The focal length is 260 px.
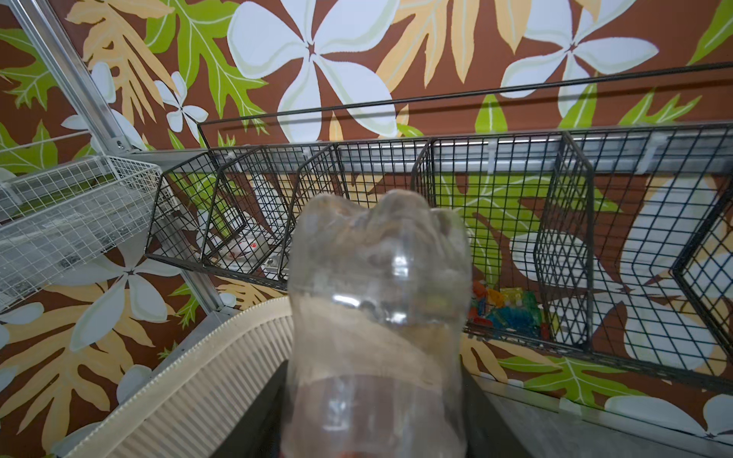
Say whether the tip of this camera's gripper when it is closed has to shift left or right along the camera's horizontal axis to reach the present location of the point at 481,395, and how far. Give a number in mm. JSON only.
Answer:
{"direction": "right", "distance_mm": 33}

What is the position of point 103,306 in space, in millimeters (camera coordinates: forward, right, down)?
(517, -528, 148)

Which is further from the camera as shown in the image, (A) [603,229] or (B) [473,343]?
(B) [473,343]

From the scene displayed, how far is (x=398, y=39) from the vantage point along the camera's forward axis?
0.25m

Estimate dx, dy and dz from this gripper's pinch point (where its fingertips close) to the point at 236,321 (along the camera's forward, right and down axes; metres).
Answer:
(0.149, -0.121, 0.033)

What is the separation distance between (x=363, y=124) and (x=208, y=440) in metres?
0.34

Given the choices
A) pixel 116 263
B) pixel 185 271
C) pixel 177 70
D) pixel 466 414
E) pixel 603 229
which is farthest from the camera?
pixel 185 271

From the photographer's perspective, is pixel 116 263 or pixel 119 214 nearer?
pixel 119 214

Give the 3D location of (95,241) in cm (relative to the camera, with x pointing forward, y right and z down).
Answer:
(37.2, -39.1, 1.8)

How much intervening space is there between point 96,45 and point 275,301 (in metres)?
0.50

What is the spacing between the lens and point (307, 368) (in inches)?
2.91

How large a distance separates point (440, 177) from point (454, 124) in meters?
0.06

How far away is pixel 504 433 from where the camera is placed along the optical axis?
58 mm

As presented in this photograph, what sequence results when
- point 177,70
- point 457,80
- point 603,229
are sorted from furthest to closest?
point 177,70
point 603,229
point 457,80

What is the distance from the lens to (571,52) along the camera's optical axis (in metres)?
0.21

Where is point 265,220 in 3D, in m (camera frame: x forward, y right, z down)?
(0.475, -0.185, -0.013)

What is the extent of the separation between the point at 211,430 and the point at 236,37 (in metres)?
0.40

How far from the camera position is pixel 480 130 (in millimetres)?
267

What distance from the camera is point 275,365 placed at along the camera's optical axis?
11.08 inches

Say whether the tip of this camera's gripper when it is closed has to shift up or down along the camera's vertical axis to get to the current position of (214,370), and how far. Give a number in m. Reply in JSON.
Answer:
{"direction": "down", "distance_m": 0.073}

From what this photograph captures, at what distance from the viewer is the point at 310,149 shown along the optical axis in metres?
0.32

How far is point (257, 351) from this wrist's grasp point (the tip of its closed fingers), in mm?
213

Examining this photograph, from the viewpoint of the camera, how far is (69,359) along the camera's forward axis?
1.561 ft

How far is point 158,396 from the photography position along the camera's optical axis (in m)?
0.20

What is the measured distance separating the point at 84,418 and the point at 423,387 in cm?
77.7

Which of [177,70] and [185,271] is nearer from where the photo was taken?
[177,70]

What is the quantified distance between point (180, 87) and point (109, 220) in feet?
0.70
